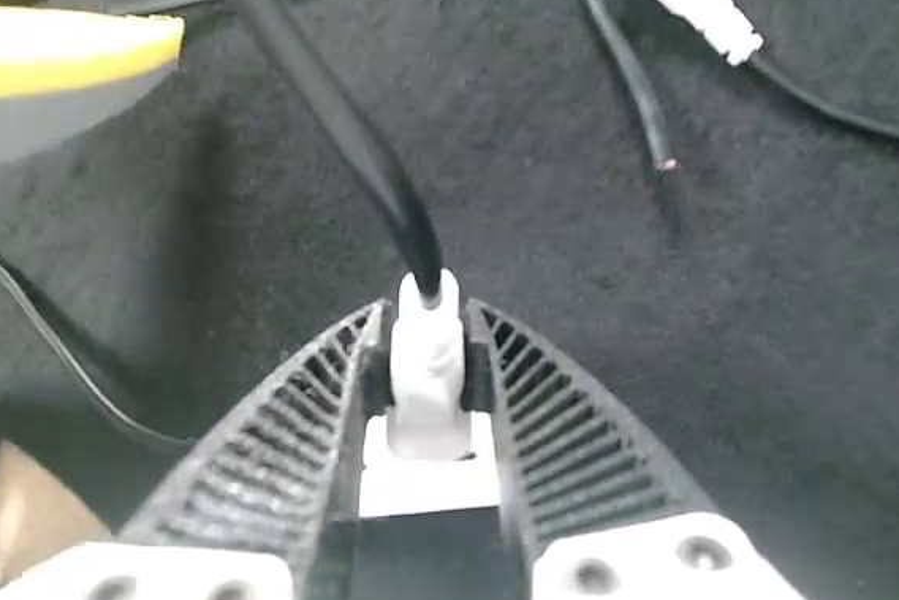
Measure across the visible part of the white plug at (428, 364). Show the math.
Physical span ≈ 1.2 cm
Opposite edges: (390, 364), (464, 364)
Span in the image = 464 - 390 = 74 px
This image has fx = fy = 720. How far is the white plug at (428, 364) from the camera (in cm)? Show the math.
Distance = focal length · physical span / span in the image = 720 · 1.2 / 74 = 11.7 cm
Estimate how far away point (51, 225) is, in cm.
20.1
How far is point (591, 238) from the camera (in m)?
0.162
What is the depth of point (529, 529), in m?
0.082
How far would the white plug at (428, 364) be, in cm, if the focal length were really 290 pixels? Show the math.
Distance = focal length · physical span / span in the image = 290 · 1.2 / 74 = 4.7 cm
